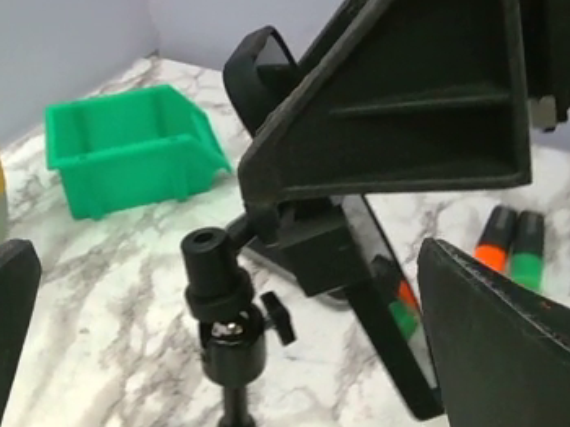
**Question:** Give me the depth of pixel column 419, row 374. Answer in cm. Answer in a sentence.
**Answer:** Looking through the camera, pixel column 419, row 374 is about 22.5 cm away.

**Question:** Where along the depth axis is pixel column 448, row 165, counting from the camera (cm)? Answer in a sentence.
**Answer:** In camera coordinates, pixel column 448, row 165 has a depth of 18.0 cm.

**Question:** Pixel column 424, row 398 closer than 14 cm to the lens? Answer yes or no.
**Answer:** No

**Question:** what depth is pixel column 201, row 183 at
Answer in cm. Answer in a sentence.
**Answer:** The distance between the lens and pixel column 201, row 183 is 67.9 cm.

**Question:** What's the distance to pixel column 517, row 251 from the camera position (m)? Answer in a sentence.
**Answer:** The camera sees pixel column 517, row 251 at a depth of 0.586 m.

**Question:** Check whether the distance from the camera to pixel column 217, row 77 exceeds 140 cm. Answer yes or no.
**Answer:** No

